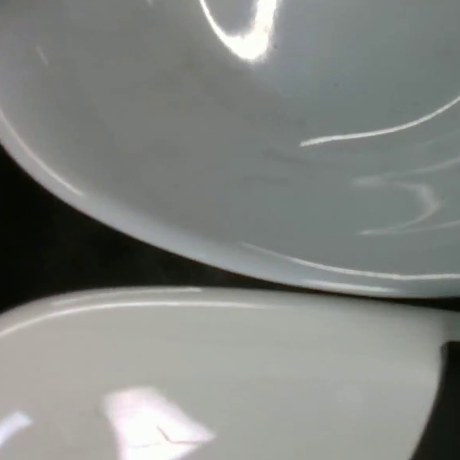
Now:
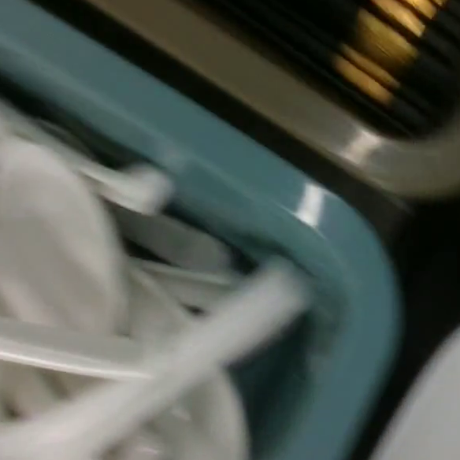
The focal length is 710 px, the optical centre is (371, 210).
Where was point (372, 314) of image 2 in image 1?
out of view
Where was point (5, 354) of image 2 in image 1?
out of view
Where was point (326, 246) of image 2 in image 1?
out of view
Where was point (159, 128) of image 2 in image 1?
out of view
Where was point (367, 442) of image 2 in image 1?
out of view
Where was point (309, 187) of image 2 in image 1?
out of view
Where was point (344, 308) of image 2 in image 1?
out of view
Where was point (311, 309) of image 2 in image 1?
out of view
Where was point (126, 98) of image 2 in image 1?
out of view
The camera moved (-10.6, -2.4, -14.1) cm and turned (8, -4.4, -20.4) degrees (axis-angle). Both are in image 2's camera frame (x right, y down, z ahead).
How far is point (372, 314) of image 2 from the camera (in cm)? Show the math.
Same point in image 1: out of view, so can't triangulate
Depth: about 19.9 cm
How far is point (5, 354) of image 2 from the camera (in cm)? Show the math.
Same point in image 1: out of view, so can't triangulate
Depth: about 20.6 cm
